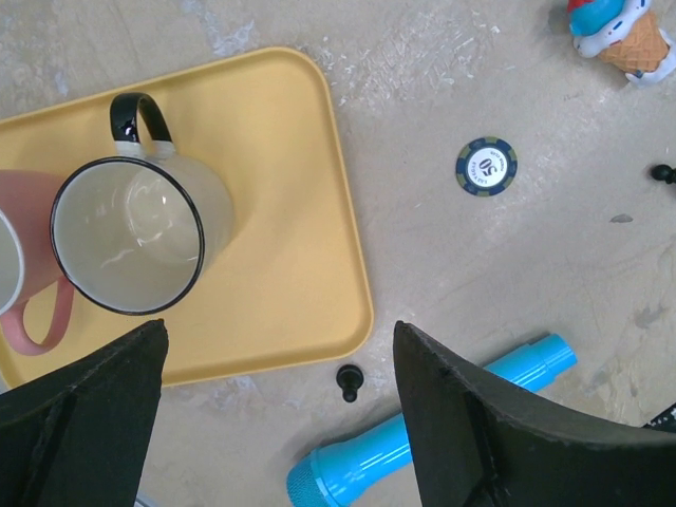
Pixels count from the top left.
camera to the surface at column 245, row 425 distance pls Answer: 370mm
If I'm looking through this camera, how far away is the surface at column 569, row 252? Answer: 329mm
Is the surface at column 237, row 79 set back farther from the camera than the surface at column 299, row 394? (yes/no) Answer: no
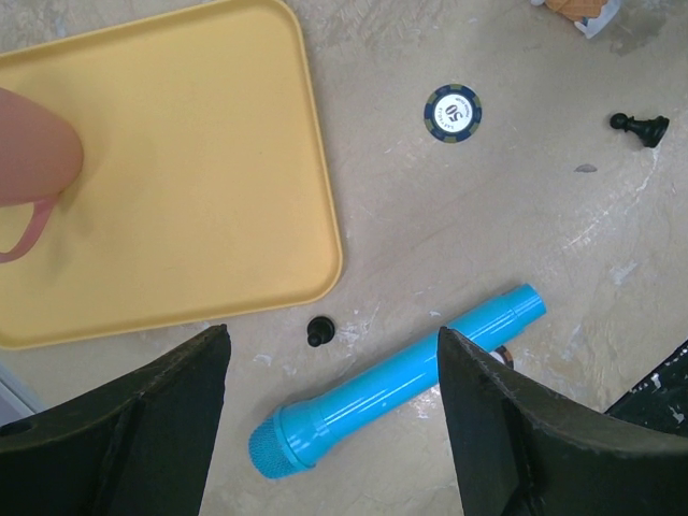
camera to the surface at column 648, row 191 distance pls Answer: 312mm
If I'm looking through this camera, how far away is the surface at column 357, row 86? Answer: 328mm
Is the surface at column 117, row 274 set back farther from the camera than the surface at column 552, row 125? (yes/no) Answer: yes
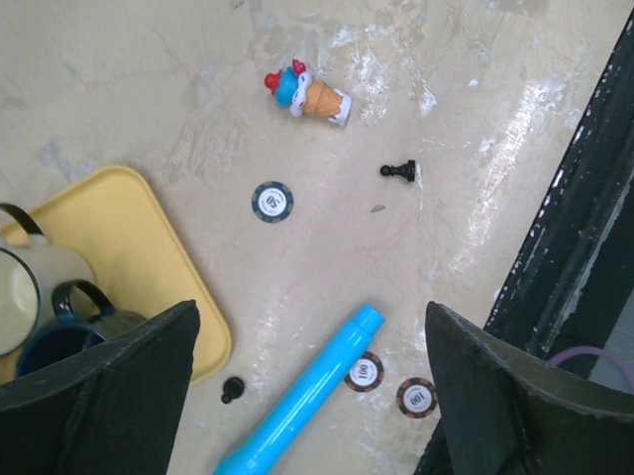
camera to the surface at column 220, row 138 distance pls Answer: 411mm
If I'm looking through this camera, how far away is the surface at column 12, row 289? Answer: 398mm
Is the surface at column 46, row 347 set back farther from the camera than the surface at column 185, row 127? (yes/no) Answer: no
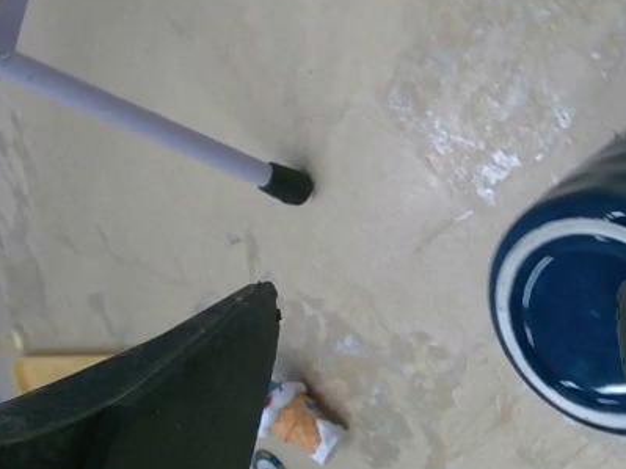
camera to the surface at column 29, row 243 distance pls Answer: 697mm
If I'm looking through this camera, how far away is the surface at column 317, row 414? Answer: 442mm
